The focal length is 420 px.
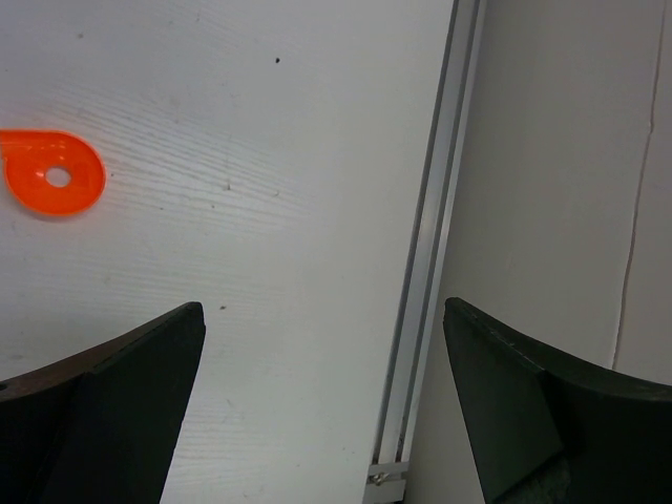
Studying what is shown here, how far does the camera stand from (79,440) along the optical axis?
0.253 feet

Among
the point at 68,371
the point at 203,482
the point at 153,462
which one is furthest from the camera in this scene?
the point at 203,482

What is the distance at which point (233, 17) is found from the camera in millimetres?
294

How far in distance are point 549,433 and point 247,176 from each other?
270 millimetres

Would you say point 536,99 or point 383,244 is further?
point 536,99

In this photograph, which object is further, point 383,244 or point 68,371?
point 383,244

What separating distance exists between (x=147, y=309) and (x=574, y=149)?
1.235 feet

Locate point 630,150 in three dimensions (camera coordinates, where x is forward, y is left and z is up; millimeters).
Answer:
(332, -237, 84)

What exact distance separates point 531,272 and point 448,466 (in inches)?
8.21

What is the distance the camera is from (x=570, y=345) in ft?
1.123

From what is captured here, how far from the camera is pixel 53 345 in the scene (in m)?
0.247

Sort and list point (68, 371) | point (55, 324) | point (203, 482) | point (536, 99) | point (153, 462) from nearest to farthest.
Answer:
point (68, 371), point (153, 462), point (55, 324), point (203, 482), point (536, 99)

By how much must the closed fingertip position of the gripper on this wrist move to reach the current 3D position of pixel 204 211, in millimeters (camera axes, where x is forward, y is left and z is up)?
(142, 89, 50)

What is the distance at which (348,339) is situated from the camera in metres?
0.362

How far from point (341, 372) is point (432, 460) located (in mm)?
154

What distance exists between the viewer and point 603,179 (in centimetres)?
34.5

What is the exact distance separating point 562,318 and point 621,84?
8.06 inches

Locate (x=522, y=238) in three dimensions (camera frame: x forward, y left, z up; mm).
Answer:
(396, -176, 15)

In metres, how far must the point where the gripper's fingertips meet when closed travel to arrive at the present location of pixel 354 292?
0.214

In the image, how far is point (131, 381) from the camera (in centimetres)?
9.6

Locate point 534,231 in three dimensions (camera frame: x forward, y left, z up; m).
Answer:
(0.386, -0.184, 0.022)

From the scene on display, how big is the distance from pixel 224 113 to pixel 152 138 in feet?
0.173

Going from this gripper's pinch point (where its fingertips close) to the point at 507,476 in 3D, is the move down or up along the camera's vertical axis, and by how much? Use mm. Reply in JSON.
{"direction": "down", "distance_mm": 31}

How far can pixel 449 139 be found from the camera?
429mm

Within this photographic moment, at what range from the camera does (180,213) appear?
0.282 meters

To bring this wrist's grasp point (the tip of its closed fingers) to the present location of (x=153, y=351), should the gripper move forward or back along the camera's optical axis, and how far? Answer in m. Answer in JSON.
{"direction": "back", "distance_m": 0.041}
